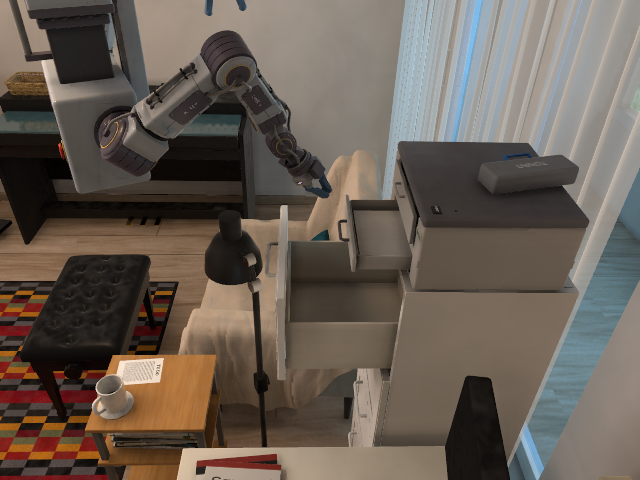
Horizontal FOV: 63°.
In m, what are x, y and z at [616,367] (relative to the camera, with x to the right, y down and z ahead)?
(0.684, 0.294, 1.213)

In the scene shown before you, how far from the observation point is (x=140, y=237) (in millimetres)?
3336

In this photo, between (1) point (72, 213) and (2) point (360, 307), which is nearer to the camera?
(2) point (360, 307)

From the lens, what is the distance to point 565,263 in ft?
3.680

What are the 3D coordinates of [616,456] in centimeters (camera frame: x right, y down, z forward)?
(68.3, 49.8, 121.1)

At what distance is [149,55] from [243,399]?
2.104 meters

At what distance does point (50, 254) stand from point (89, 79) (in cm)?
240.3

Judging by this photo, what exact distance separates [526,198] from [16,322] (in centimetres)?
259.8

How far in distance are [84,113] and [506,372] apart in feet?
3.727

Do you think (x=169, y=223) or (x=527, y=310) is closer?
(x=527, y=310)

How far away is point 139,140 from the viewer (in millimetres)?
986

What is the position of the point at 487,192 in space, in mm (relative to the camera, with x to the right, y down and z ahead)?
(361, -102, 1135)

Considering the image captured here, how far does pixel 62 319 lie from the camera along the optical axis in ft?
6.847

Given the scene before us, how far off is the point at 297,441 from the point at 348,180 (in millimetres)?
1111

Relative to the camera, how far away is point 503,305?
118.3cm

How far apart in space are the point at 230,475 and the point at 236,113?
2.167 meters

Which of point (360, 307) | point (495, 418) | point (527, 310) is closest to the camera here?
point (495, 418)

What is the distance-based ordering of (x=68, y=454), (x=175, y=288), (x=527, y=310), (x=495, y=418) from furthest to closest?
(x=175, y=288)
(x=68, y=454)
(x=527, y=310)
(x=495, y=418)

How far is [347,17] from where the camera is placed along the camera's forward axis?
3001 mm

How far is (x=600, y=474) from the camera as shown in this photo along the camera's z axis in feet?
4.181

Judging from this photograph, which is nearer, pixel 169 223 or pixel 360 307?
pixel 360 307

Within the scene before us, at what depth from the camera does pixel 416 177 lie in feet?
3.869

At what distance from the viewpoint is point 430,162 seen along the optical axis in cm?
124.0
